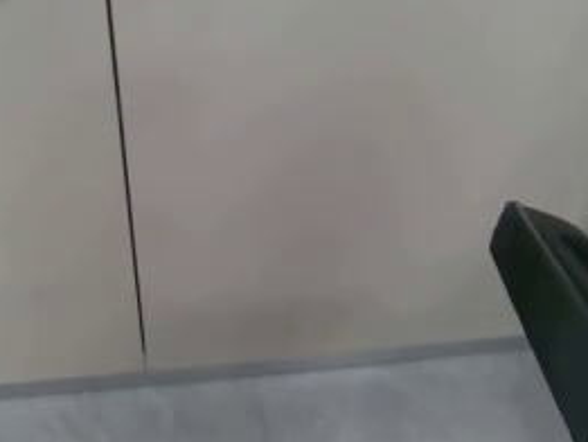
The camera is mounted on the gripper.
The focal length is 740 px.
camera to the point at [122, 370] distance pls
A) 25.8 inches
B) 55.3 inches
A)
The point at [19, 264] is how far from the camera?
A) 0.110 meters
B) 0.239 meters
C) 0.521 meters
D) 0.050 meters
C)
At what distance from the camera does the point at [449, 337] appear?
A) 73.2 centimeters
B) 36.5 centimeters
A)
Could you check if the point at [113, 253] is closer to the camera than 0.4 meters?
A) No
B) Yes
A)
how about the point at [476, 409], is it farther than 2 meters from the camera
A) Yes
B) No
B)
